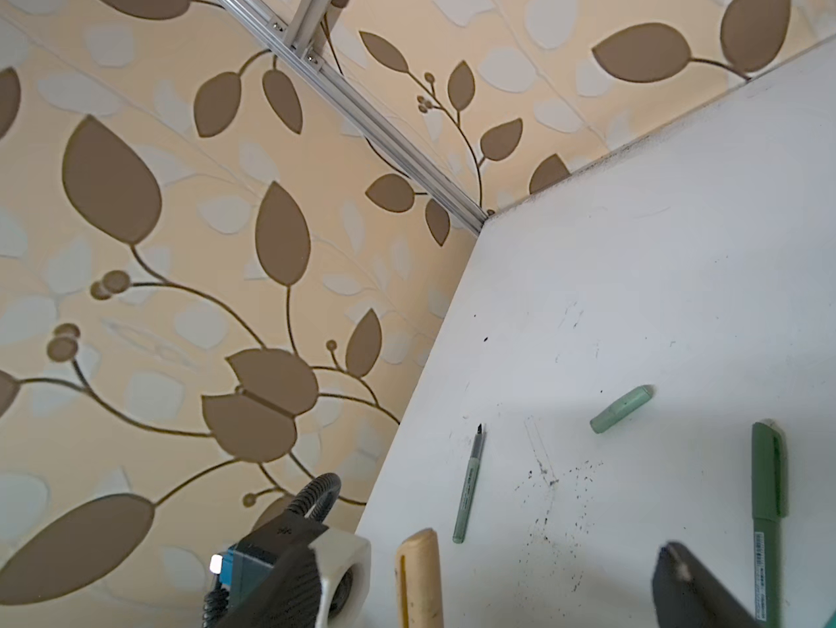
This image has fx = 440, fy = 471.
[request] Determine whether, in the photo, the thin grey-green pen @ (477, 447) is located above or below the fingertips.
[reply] above
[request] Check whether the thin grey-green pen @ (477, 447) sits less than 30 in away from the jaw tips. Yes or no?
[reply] yes
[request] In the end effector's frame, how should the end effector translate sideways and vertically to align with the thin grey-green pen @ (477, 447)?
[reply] 0.3 in left, then 10.3 in down
